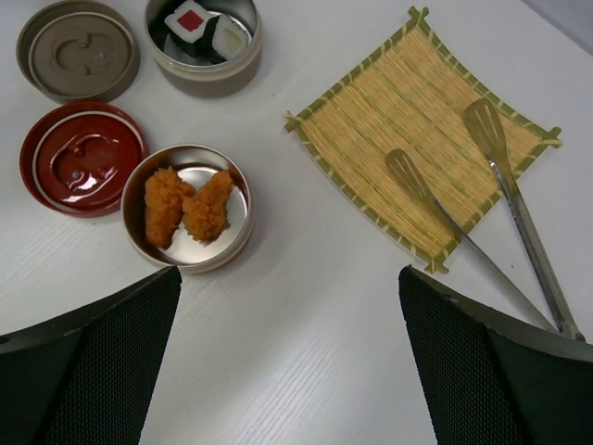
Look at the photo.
Query: Suppose a half-photo thumbnail must exclude the red lid at pixel (81, 153). Which half, right or left, should it show?
Result: Right
Query: Taking horizontal pixel position as a number rising toward the right, does the white sushi roll at pixel (229, 41) score higher than the red lid at pixel (81, 153)?
Result: Yes
